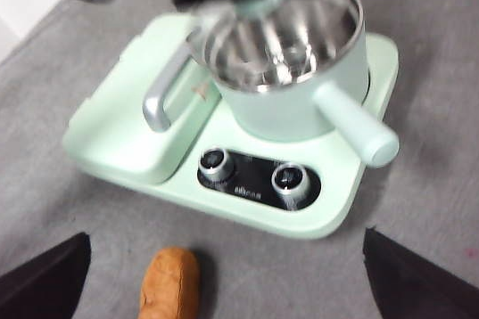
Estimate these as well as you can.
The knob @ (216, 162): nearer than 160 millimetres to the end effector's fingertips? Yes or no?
No
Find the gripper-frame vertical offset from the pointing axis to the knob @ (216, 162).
88 millimetres down
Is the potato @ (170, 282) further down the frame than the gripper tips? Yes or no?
Yes
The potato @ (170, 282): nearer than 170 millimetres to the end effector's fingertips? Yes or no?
No
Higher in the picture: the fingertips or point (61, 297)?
The fingertips
